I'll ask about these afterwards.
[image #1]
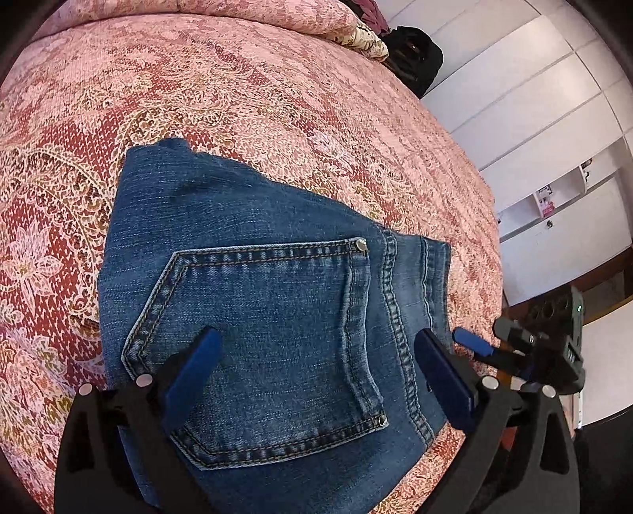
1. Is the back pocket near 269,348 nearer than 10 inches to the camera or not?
yes
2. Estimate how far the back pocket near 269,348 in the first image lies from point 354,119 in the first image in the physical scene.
around 15.4 inches
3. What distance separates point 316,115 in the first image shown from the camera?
around 11.4 inches
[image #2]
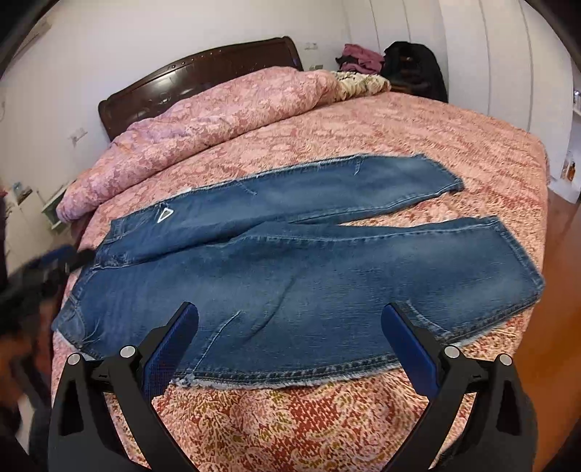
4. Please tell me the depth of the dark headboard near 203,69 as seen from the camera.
around 53.2 inches
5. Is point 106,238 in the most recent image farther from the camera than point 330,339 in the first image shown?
yes
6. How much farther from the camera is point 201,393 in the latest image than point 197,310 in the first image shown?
2.6 inches
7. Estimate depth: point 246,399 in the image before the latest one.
around 3.8 inches
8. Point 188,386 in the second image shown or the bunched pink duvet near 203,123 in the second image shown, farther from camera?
the bunched pink duvet near 203,123 in the second image shown
